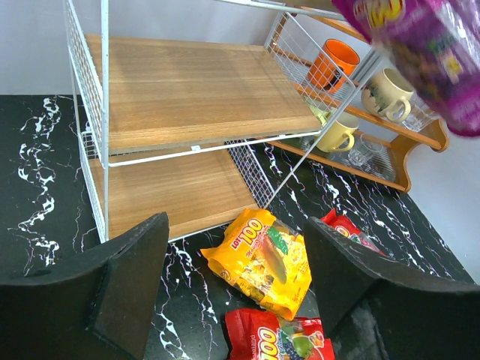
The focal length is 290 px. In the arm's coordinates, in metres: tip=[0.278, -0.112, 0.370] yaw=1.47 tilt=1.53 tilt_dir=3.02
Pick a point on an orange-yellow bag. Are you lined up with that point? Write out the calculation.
Orange-yellow bag: pixel (260, 256)
Going straight down, the gripper lands at: (155, 339)
Offset right in the picture: about 0.139 m
Offset up in the picture: about 0.120 m
Picture right, in the arm's axes = (cos(yaw), sin(yaw)) = (cos(1.47), sin(1.47)) = (0.101, 0.995)
Picture up, in the arm's axes = (-sin(yaw), cos(yaw)) = (-0.995, 0.101)
Move = offset right * picture right + offset up * picture up = 0.139 * (0.101, 0.995) + 0.120 * (-0.995, 0.101) = (-0.105, 0.150) m
New position = tip + move = (0.278, -0.112) + (-0.105, 0.150) = (0.173, 0.038) m
Length of the move = sqrt((-0.105)^2 + 0.150^2) = 0.183 m
Lined up (within 0.02 m)? 0.183 >= 0.02, so no
